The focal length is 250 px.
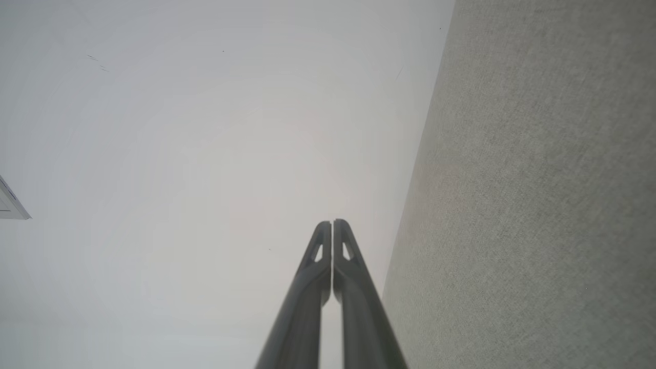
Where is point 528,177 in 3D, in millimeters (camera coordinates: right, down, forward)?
(134, -4, 167)

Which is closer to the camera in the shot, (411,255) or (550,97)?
(550,97)

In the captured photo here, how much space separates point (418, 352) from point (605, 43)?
0.387 meters

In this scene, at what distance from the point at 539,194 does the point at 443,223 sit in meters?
0.133

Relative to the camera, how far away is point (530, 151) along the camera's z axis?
0.544 feet

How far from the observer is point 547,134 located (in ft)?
0.500

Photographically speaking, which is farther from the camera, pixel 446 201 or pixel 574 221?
pixel 446 201

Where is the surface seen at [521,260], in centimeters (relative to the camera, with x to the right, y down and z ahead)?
(13.3, 5.3, 17.2)

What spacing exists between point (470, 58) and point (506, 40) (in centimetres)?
5.4

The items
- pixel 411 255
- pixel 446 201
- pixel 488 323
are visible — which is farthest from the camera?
pixel 411 255

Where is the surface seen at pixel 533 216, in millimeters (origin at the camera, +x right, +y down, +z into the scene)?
(134, 22, 163)

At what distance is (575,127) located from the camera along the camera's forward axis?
13.5 cm

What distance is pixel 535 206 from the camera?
160mm

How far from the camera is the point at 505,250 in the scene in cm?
18.7

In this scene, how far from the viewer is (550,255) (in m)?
0.150

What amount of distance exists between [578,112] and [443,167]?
165 mm

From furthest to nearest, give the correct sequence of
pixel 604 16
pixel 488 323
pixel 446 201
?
1. pixel 446 201
2. pixel 488 323
3. pixel 604 16

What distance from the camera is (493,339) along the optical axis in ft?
0.649

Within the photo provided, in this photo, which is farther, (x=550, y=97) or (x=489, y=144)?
(x=489, y=144)

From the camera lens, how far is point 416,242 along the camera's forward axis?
379 millimetres

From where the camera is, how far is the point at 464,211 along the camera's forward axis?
0.242 metres

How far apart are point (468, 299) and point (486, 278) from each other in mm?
38

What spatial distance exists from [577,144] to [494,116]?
0.077 metres
